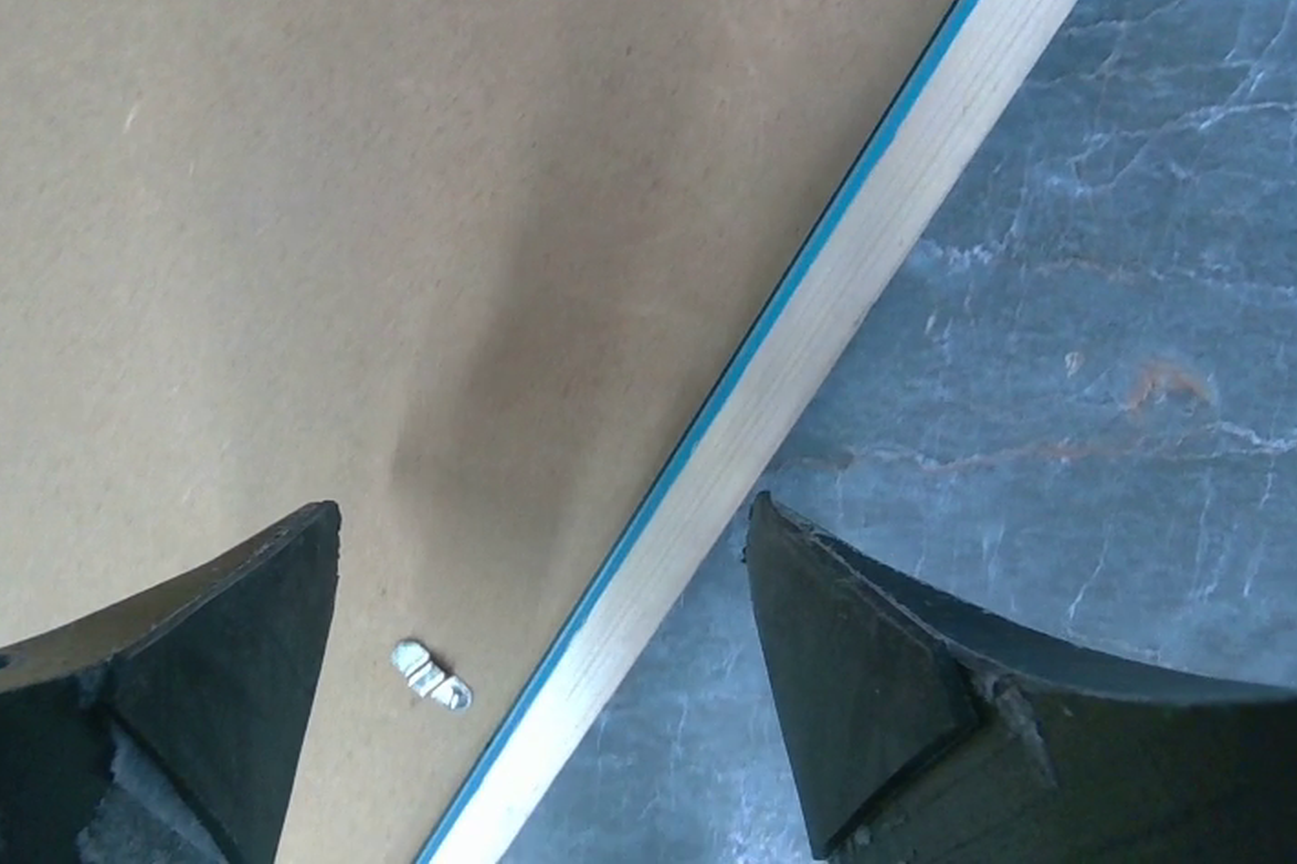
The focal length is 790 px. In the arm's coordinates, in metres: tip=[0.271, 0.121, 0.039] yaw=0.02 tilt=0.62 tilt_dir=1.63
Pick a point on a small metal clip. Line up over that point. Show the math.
Small metal clip: pixel (432, 682)
Where the gripper would land: (545, 470)
Error right in the picture ~ -0.028 m
Error up in the picture ~ -0.054 m
Picture right, in the arm's axes = (cos(yaw), sin(yaw)) = (cos(0.02), sin(0.02)) = (1.000, 0.020)
Picture up, in the arm's axes = (-sin(yaw), cos(yaw)) = (-0.020, 1.000)
Move = error right * picture right + error up * picture up = -0.028 * (1.000, 0.020) + (-0.054) * (-0.020, 1.000) = (-0.027, -0.055) m
New position = tip + move = (0.271, 0.121) + (-0.027, -0.055) = (0.244, 0.066) m
Distance to move = sqrt((-0.027)**2 + (-0.055)**2) = 0.061 m
Lined up already (within 0.02 m)? 0.061 >= 0.02, so no
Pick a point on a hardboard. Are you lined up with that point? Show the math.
Hardboard: pixel (243, 252)
Where the gripper would land: (545, 470)
Error right in the picture ~ -0.062 m
Error up in the picture ~ 0.048 m
Picture right, in the arm's axes = (cos(yaw), sin(yaw)) = (cos(0.02), sin(0.02)) = (1.000, 0.020)
Picture up, in the arm's axes = (-sin(yaw), cos(yaw)) = (-0.020, 1.000)
Move = error right * picture right + error up * picture up = -0.062 * (1.000, 0.020) + 0.048 * (-0.020, 1.000) = (-0.063, 0.047) m
New position = tip + move = (0.271, 0.121) + (-0.063, 0.047) = (0.208, 0.168) m
Distance to move = sqrt((-0.063)**2 + 0.047**2) = 0.079 m
Lined up (within 0.02 m)? 0.079 >= 0.02, so no
